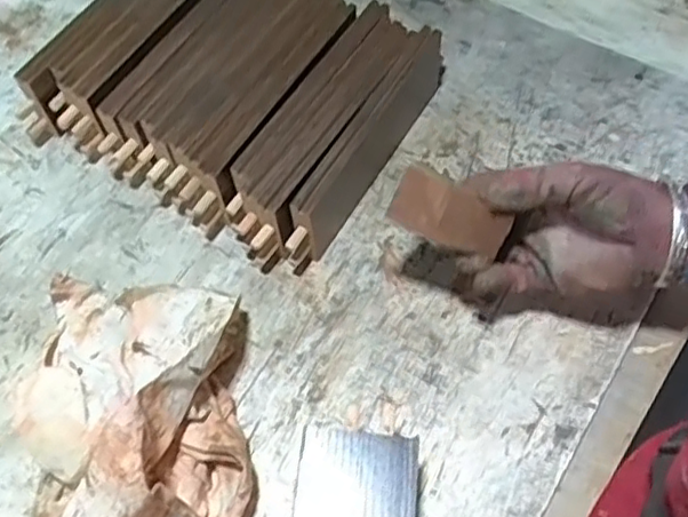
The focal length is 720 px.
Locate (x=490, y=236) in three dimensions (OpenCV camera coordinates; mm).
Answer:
(87, -13, 428)

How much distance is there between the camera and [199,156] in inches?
19.43

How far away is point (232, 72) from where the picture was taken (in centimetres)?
52.4

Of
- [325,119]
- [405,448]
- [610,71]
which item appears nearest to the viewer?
[405,448]

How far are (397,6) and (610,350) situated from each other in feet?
1.224

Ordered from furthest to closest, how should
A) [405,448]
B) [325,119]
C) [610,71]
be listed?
1. [610,71]
2. [325,119]
3. [405,448]

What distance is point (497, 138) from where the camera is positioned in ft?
1.866

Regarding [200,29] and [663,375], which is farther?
[200,29]

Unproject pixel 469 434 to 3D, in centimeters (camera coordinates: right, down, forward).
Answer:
(7.9, 11.1, 45.4)

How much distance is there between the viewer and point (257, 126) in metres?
0.506

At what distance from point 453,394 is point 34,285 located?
1.010 ft

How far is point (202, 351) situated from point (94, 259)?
167 millimetres

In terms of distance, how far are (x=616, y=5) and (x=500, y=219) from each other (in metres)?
0.322

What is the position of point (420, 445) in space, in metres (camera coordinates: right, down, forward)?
(0.047, 0.116, 0.448)

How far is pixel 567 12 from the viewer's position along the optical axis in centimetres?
65.2

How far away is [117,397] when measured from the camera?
43.6 centimetres

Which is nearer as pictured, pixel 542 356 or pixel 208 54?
pixel 542 356

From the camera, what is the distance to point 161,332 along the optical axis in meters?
0.448

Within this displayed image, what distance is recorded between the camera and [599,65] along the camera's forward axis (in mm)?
589

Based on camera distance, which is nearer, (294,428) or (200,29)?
(294,428)

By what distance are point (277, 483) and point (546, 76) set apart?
386 millimetres

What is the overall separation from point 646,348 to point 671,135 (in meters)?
0.176

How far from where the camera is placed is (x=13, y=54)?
64.1 cm
